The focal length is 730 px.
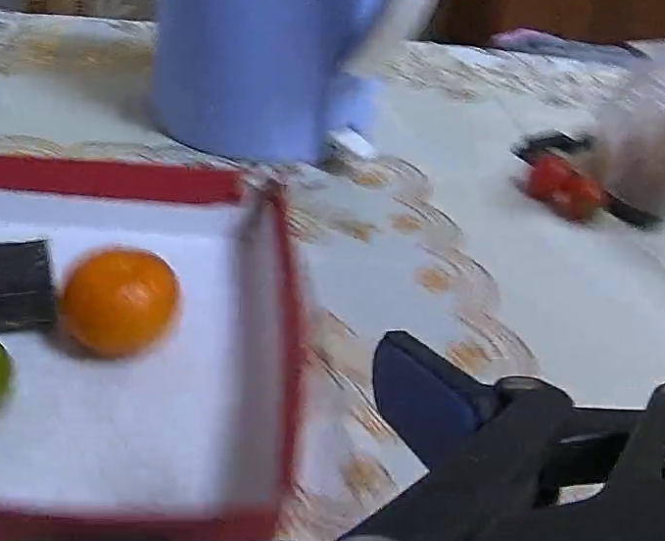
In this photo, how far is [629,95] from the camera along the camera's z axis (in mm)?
380

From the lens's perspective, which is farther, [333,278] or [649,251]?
[649,251]

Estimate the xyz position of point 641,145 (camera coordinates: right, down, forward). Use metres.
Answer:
(0.182, -0.064, 0.395)

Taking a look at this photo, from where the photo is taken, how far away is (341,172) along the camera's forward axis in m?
0.426

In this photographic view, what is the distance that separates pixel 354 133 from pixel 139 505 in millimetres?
275

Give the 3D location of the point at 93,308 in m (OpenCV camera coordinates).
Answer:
(-0.083, 0.014, 0.249)

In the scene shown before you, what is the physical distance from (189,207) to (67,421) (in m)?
0.130

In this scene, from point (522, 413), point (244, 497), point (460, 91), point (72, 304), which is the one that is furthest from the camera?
point (460, 91)

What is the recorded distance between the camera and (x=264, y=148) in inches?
16.56

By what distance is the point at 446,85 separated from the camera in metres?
0.587

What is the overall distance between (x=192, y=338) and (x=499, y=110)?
0.365m

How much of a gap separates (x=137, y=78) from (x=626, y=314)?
0.371 meters

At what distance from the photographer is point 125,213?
329mm

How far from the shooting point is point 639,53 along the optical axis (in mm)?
1069

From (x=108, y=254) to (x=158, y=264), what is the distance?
1.9 cm

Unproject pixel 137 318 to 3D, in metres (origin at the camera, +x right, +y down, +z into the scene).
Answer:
(-0.068, 0.017, 0.253)

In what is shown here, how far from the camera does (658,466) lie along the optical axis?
0.078 meters

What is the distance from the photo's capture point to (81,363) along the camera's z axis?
26.0cm

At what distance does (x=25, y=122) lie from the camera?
0.425m

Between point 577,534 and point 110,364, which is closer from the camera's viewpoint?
point 577,534

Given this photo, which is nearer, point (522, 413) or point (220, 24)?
point (522, 413)

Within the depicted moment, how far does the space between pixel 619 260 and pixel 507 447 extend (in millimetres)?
335

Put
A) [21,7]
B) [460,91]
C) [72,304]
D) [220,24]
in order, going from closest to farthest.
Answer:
[72,304] → [220,24] → [460,91] → [21,7]
